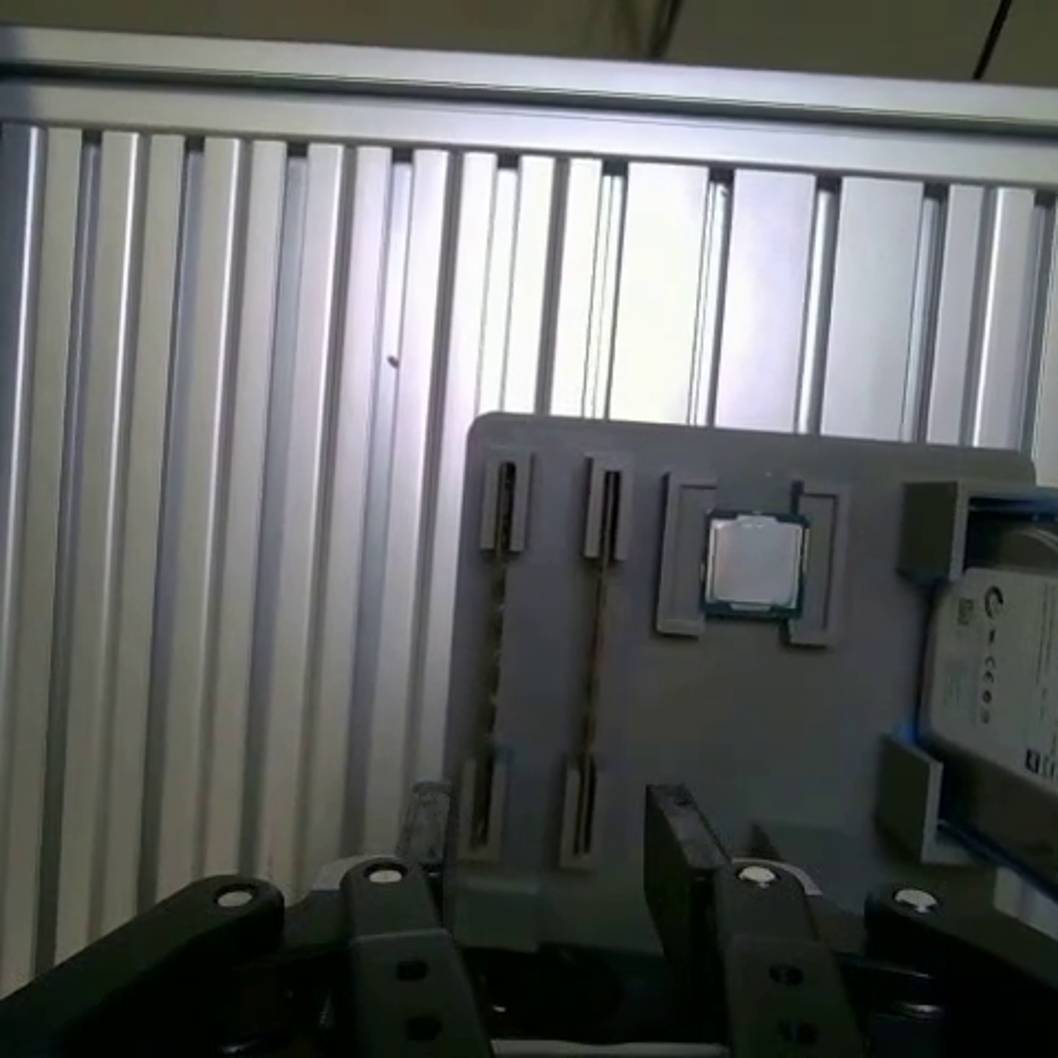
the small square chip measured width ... 1.4 inches
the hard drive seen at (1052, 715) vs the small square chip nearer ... the hard drive
